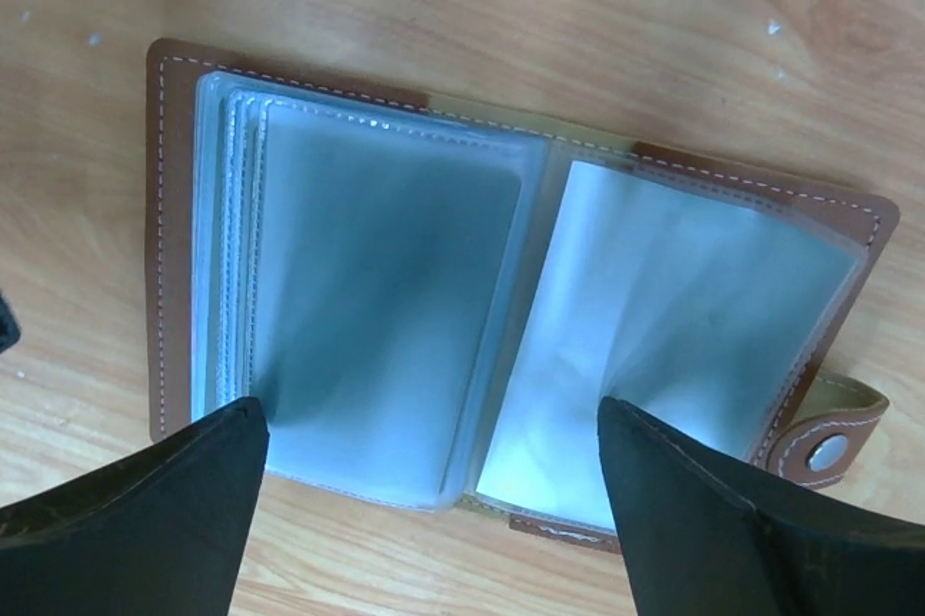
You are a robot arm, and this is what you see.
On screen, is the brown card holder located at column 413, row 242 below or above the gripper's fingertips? above
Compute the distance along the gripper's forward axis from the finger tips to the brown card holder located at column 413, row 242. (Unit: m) approximately 0.021 m
